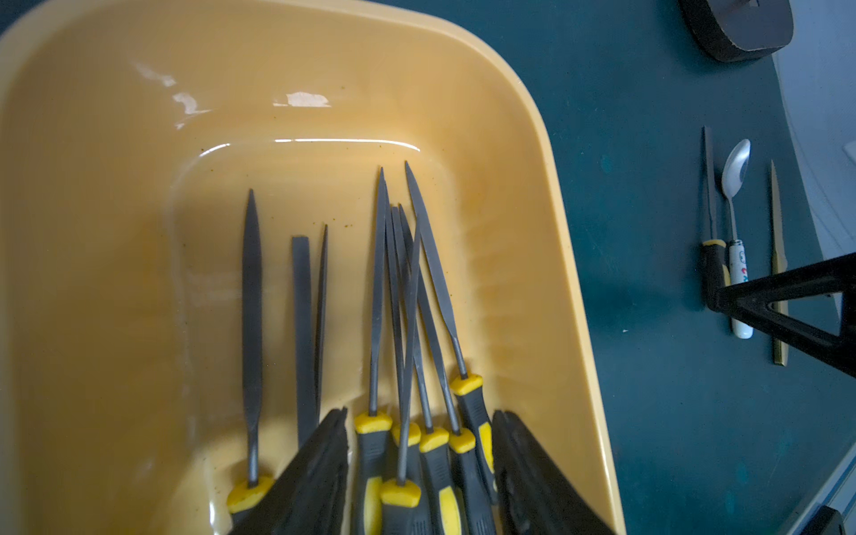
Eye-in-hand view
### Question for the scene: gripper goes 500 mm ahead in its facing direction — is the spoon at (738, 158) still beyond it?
No.

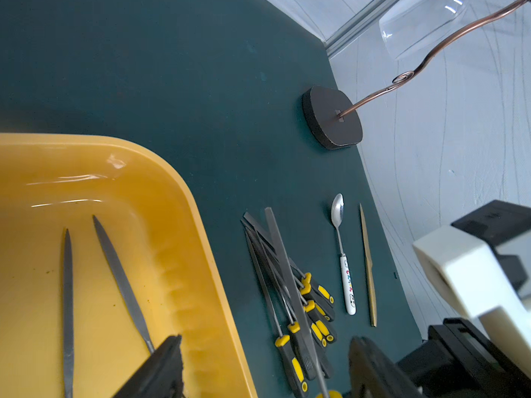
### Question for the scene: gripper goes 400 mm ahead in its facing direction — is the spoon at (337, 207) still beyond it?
No.

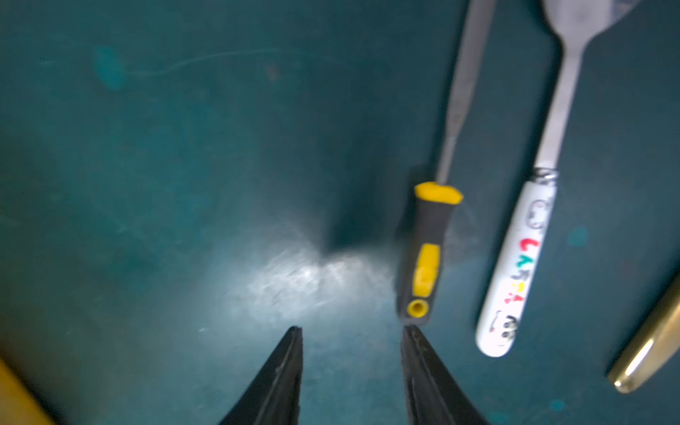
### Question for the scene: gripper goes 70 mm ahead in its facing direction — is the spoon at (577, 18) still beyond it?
No.

